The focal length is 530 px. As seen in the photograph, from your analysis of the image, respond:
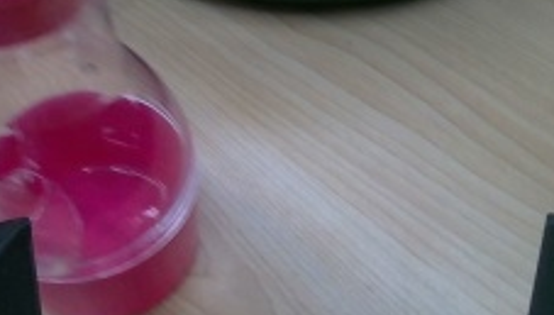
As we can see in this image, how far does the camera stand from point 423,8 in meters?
0.259

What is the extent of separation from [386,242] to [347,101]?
2.54 inches

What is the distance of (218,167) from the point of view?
7.75 inches

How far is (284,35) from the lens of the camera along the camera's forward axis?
242 mm

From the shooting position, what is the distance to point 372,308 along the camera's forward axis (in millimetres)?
169

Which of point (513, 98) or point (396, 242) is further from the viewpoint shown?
point (513, 98)

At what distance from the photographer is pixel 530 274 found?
0.598 ft

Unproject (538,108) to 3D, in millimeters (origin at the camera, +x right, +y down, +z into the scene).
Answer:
(106, -19, 228)

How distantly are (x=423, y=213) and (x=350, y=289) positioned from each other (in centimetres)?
4.1

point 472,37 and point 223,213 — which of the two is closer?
point 223,213

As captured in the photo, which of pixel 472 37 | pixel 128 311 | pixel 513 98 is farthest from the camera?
pixel 472 37

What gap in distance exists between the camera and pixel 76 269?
0.398 feet

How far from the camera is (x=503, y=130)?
0.219 m

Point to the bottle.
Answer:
(71, 162)

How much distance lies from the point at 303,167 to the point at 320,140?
1.5 centimetres

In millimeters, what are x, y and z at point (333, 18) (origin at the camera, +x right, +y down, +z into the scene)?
(25, -63, 251)

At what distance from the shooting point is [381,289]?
0.174 meters

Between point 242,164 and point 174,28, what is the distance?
8.0 cm
